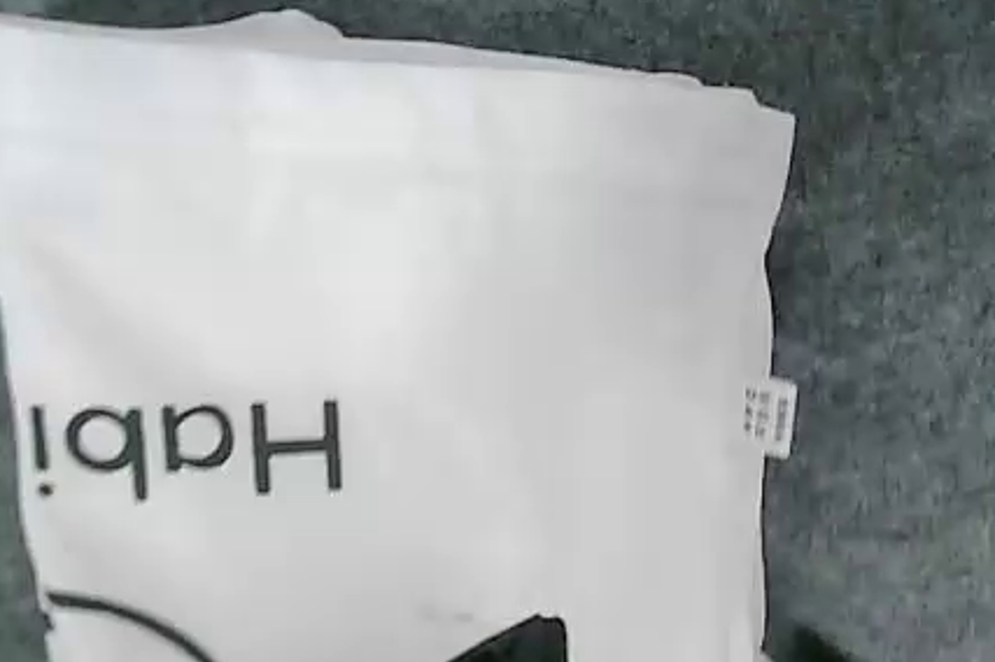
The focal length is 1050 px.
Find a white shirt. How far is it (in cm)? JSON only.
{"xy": [390, 409], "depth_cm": 20.8}
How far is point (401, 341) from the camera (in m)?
0.205
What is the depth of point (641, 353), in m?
0.213
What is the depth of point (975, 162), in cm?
23.0
